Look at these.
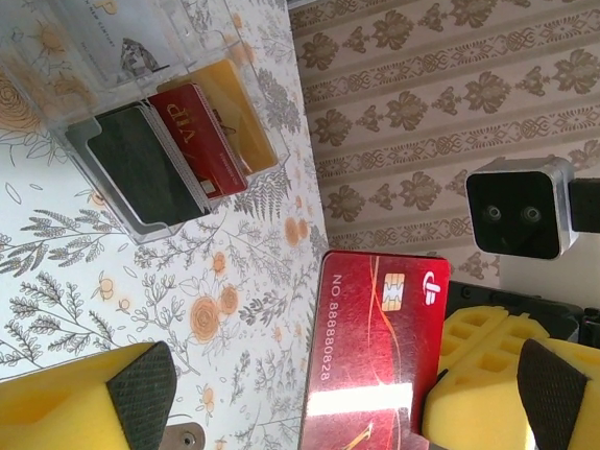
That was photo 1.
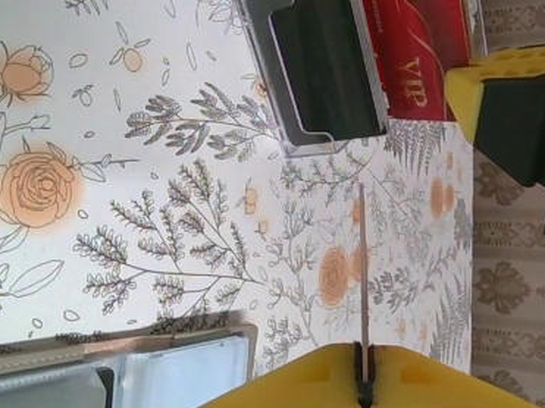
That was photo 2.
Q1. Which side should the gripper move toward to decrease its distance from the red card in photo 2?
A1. right

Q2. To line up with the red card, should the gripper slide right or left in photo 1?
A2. left

